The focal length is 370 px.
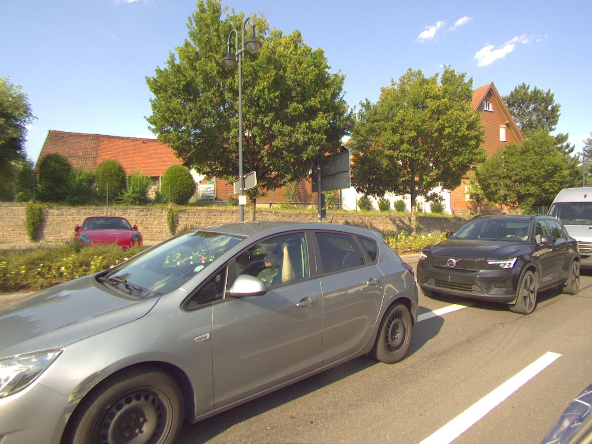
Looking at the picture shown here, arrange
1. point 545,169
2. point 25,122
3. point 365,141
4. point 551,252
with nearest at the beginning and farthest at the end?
1. point 551,252
2. point 365,141
3. point 25,122
4. point 545,169

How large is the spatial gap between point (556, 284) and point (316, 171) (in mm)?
10283

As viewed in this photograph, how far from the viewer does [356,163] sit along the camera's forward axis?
1887cm

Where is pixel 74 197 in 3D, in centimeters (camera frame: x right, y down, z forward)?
(-1212, -131, 1993)

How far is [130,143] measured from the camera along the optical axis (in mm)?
41254

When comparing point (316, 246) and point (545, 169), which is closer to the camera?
point (316, 246)

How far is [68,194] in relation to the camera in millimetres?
19992

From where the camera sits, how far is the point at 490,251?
5947mm

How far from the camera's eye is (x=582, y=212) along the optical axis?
39.1 feet

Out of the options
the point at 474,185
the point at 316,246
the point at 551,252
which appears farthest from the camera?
the point at 474,185

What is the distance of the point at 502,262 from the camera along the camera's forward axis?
5969 mm

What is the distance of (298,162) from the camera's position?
1298 centimetres

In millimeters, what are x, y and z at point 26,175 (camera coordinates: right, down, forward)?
(-14544, -2402, 19545)

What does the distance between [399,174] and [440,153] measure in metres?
2.16

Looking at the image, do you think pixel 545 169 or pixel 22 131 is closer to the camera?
pixel 22 131

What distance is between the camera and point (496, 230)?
8.15 meters

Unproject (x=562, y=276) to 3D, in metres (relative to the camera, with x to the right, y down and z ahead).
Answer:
(5.03, 0.98, 7.01)

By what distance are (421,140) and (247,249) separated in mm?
17785

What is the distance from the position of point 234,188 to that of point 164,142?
4.47 m

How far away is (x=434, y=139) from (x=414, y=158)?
7.41 ft

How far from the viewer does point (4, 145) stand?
18.7 metres

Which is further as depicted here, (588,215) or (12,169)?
(12,169)

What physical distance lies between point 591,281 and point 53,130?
4622cm
